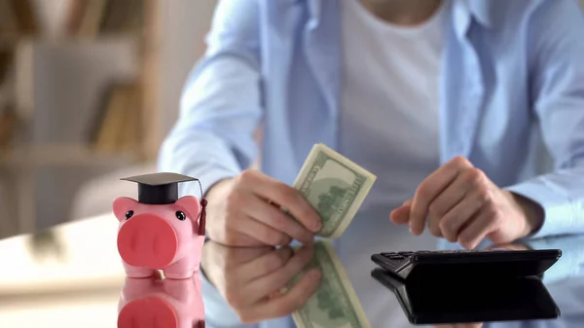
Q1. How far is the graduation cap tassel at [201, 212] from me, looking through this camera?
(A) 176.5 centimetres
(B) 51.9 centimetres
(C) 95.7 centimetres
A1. (C)

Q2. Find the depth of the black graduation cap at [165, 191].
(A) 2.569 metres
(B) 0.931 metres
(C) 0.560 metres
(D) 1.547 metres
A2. (B)

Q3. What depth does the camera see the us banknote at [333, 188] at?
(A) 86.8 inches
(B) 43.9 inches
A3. (B)

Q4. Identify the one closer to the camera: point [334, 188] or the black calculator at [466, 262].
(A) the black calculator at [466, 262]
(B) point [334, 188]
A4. (A)

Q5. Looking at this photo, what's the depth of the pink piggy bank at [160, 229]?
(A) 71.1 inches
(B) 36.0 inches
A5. (B)

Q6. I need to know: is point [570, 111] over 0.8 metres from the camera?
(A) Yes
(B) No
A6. (A)

